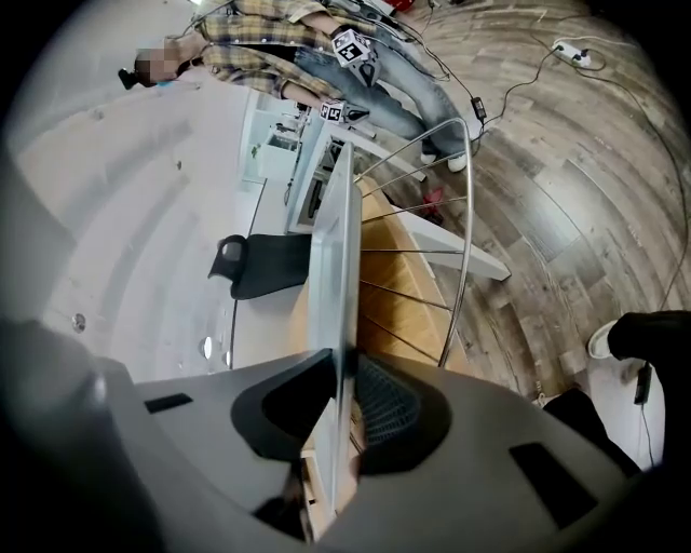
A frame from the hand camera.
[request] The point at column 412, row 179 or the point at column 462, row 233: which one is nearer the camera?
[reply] The point at column 462, row 233
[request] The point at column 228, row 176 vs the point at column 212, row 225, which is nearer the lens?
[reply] The point at column 228, row 176
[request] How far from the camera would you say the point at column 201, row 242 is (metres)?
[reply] 4.47 meters
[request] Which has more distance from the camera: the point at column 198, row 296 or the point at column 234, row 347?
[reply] The point at column 198, row 296
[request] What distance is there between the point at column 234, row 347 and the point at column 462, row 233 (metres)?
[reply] 1.22 meters
